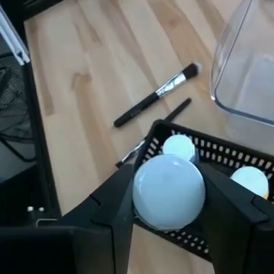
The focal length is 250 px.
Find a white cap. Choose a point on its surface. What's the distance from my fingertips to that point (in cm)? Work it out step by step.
Where the fingertips would meet: pixel (171, 178), depth ≈ 10.9 cm
White cap: pixel (167, 189), depth ≈ 9.0 cm
Forward = object depth - fingertip depth = 9.0 - 10.9 = -1.9 cm
Right of the fingertips ≈ -0.3 cm
Down from the fingertips ≈ 0.1 cm
Distance = sqrt(forward^2 + right^2 + down^2) = sqrt((-1.9)^2 + (-0.3)^2 + 0.1^2) = 1.9 cm
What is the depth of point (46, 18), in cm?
47.5
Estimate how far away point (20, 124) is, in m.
1.175
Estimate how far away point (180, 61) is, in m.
0.363
